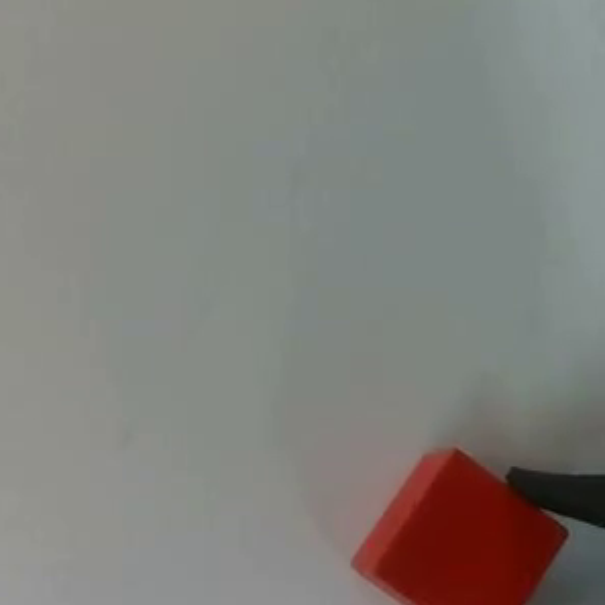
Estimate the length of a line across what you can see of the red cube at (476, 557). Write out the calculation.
Real size ≈ 5.4 cm
Opposite edges: (394, 501), (528, 593)
Apparent size = √((528 − 394)² + (593 − 501)²) = 163 px
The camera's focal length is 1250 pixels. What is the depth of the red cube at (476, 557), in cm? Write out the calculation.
Distance from the camera = focal length × real size ÷ apparent size = 1250 × 5.4 ÷ 163 = 41.4 cm
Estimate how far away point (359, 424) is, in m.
0.442
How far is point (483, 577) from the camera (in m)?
0.395
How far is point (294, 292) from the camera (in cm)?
44.0
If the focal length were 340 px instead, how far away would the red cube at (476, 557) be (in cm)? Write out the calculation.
Distance from the camera = focal length × real size ÷ apparent size = 340 × 5.4 ÷ 163 = 11.3 cm
